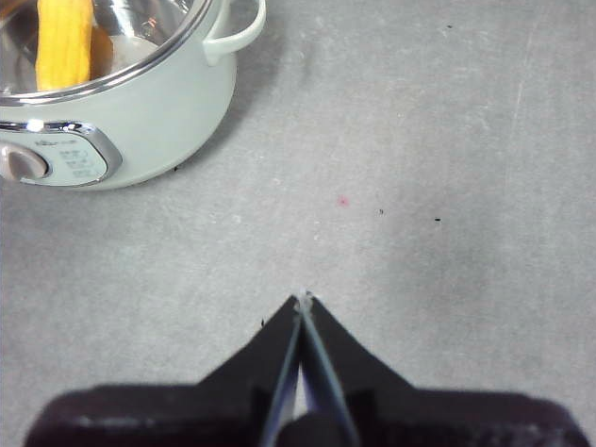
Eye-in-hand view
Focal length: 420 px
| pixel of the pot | x=121, y=102 |
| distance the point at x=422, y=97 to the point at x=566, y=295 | 9.4 in |
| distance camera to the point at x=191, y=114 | 13.5 in |
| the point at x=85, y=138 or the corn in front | the point at x=85, y=138 |
